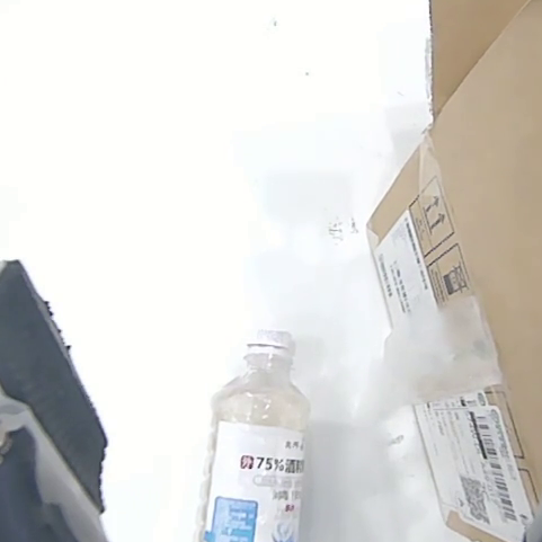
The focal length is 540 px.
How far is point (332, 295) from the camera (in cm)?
41.5
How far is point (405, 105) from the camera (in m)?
0.464
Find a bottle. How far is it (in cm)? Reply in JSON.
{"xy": [252, 486], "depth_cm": 31.6}
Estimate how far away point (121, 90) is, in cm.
43.0
